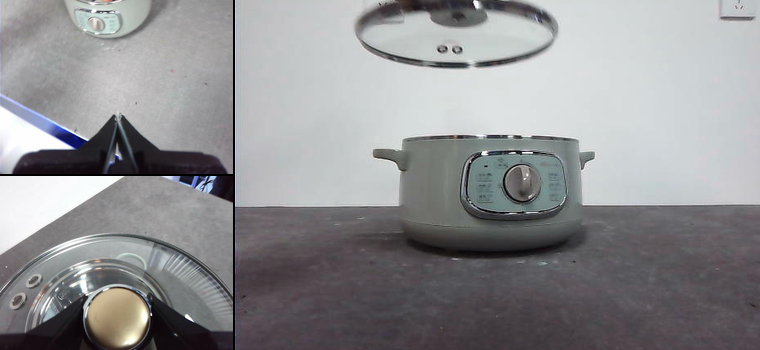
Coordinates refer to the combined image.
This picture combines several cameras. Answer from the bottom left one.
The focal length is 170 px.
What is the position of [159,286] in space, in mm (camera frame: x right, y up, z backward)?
(43, -23, -175)

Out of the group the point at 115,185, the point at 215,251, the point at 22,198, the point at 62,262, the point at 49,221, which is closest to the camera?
the point at 62,262

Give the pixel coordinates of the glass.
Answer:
[107, 248]

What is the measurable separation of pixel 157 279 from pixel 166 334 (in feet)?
0.30

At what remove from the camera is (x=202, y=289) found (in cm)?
16.5

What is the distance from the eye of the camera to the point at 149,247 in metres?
0.19

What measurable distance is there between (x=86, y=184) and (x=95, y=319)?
2.191ft

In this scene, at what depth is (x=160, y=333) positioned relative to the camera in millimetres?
99

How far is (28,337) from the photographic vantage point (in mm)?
57

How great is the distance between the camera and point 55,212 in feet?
2.02

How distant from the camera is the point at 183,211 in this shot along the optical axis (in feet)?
2.20

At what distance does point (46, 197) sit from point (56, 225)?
0.09 meters

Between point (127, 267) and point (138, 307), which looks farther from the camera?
point (127, 267)

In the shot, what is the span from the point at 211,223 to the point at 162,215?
0.17 m

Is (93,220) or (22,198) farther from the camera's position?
(93,220)

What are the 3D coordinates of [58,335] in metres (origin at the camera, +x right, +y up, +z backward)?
(-0.026, -0.032, -0.079)

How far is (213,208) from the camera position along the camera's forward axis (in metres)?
0.68

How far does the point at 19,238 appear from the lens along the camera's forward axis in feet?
1.83
